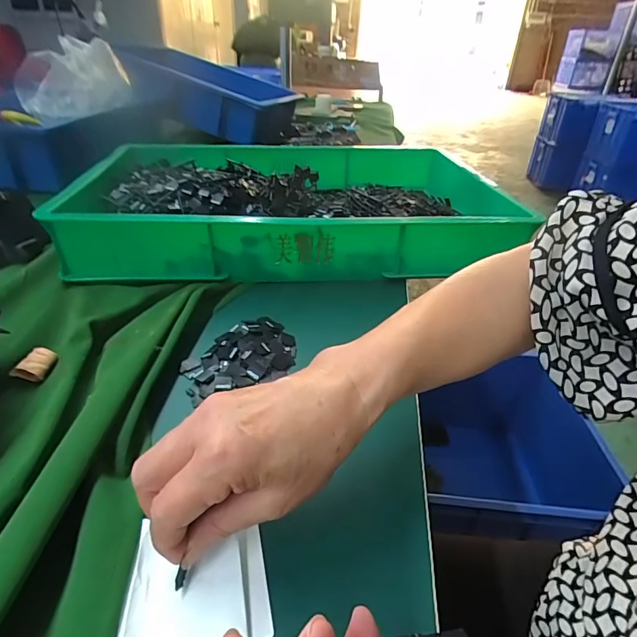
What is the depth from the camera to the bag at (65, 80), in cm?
78.6
